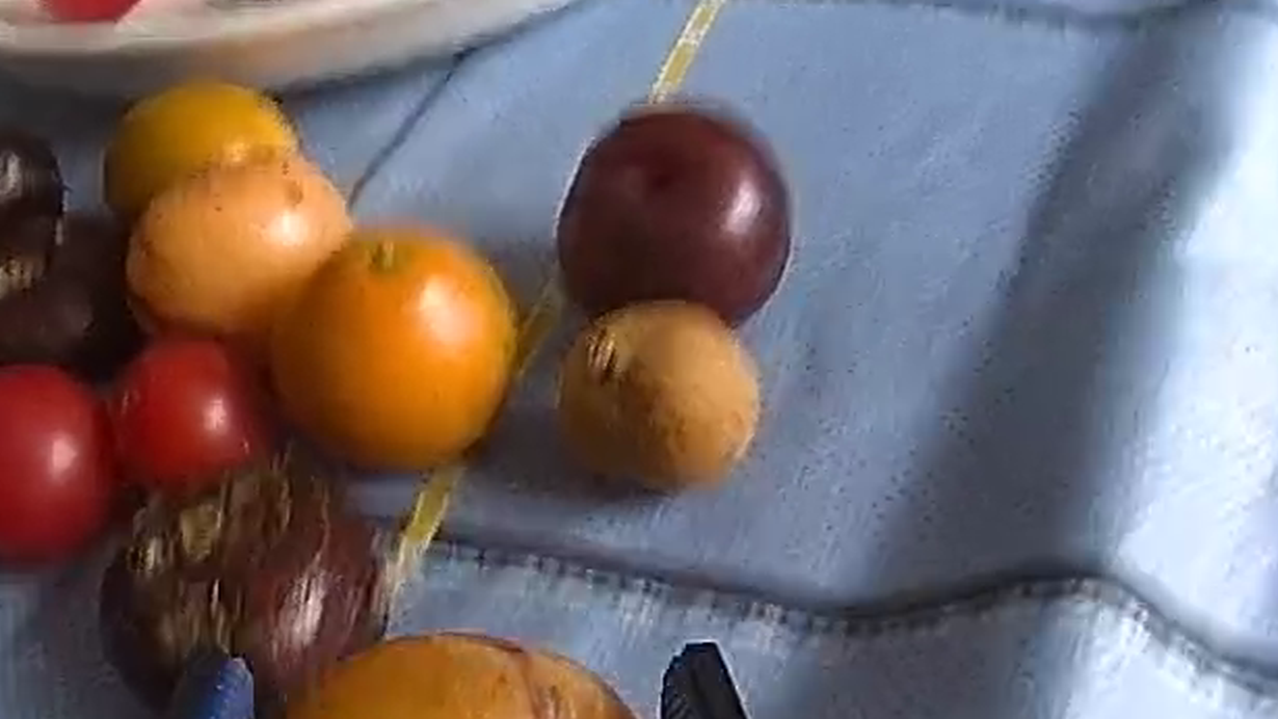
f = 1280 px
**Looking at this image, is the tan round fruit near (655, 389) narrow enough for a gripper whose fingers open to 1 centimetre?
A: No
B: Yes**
A

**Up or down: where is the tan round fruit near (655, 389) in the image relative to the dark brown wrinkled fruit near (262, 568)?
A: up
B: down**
A

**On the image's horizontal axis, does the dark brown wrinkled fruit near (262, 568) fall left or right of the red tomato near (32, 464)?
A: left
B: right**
B

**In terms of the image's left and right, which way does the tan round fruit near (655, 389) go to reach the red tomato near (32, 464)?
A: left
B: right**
A

